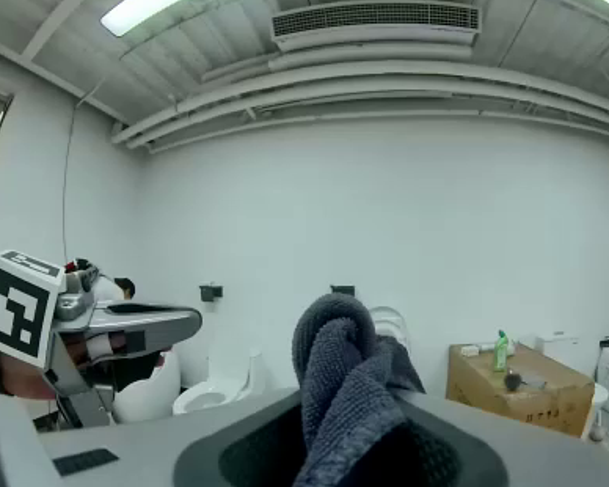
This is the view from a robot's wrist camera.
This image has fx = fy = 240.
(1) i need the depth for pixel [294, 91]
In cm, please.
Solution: I'd estimate 158.0 centimetres.
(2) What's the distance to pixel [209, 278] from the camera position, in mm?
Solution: It's roughly 1992 millimetres from the lens.
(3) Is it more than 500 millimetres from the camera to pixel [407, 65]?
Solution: Yes
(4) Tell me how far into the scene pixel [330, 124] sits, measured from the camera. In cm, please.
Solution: Its depth is about 184.0 centimetres.
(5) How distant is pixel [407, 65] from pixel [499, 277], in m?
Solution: Somewhere around 1.576 metres.
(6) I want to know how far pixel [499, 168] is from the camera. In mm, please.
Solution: It's roughly 1411 millimetres from the lens.
